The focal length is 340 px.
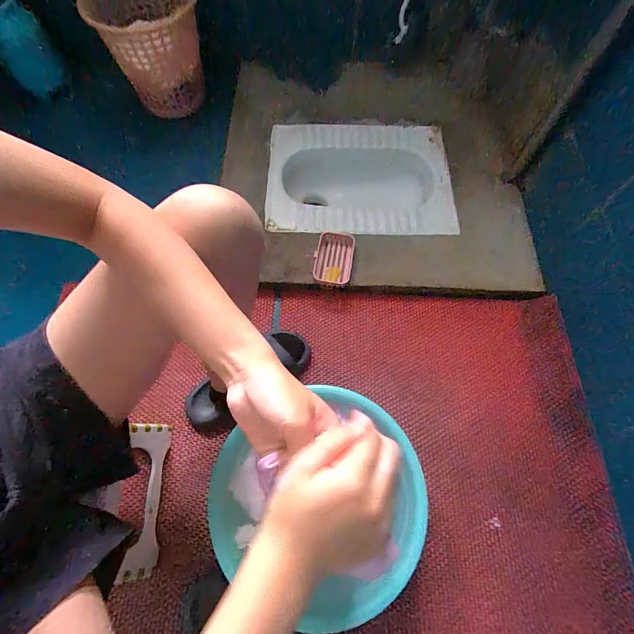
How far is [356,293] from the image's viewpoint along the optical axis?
0.817 meters

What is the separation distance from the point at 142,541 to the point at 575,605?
76.8 centimetres

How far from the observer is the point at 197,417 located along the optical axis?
2.146 feet

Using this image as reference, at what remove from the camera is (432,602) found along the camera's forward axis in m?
0.675

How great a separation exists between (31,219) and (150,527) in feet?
1.819

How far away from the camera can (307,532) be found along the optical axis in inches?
8.47

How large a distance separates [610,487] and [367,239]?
0.723 m

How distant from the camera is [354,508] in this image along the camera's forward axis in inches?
8.25

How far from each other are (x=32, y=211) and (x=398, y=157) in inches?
36.68

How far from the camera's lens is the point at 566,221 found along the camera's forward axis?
0.746 m

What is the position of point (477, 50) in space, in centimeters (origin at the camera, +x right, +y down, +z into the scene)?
(37.2, -61.9, 78.7)

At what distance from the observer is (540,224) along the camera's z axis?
0.773 meters

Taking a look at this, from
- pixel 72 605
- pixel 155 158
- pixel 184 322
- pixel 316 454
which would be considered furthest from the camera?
pixel 155 158

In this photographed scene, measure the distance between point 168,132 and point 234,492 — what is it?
2.969ft

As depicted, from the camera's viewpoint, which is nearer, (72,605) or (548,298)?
(72,605)

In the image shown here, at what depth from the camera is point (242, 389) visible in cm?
26.4

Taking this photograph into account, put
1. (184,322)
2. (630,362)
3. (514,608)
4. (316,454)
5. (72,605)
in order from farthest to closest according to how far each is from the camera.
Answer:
(630,362)
(514,608)
(72,605)
(184,322)
(316,454)

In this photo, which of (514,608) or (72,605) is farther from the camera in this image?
(514,608)

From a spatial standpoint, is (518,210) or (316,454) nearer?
(316,454)

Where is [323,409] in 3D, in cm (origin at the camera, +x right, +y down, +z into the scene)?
(0.5, 7.1, 26.2)

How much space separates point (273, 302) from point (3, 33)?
622 mm

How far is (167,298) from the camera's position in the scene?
28.5 cm

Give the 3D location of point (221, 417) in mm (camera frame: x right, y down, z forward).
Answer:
(-195, 206, 695)
